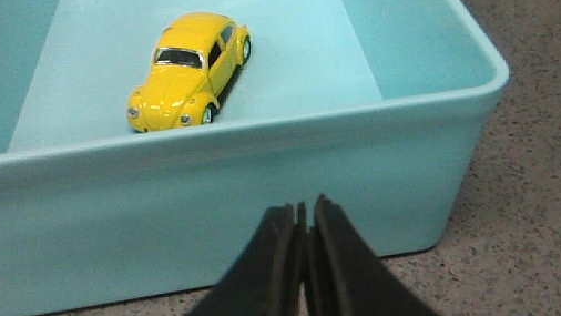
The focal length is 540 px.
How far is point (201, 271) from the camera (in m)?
0.228
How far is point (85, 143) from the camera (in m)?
0.168
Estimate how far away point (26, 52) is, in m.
0.358
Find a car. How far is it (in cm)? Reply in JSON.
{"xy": [199, 51], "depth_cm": 31.2}
